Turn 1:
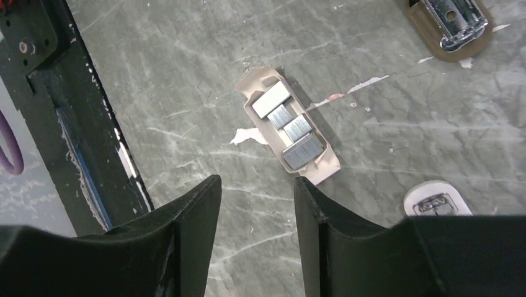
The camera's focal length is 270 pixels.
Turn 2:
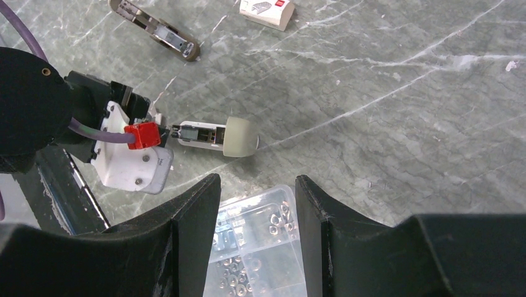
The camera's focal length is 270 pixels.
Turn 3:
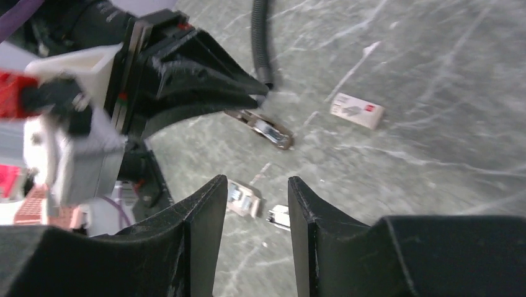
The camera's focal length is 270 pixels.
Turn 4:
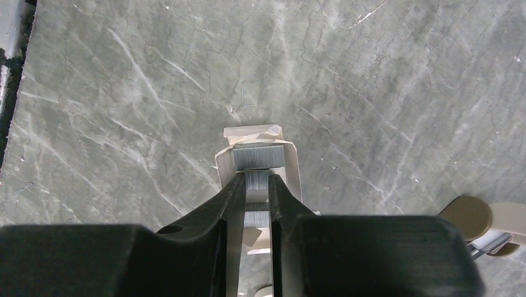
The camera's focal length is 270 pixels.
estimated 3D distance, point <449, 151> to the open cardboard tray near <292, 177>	0.089 m
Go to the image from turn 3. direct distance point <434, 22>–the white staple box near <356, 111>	0.129 m
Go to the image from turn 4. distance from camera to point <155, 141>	0.143 m
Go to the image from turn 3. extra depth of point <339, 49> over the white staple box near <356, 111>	0.052 m
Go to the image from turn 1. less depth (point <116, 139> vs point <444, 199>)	point <444, 199>
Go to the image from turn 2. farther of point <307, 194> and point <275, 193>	point <275, 193>
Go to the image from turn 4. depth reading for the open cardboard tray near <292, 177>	0.152 m
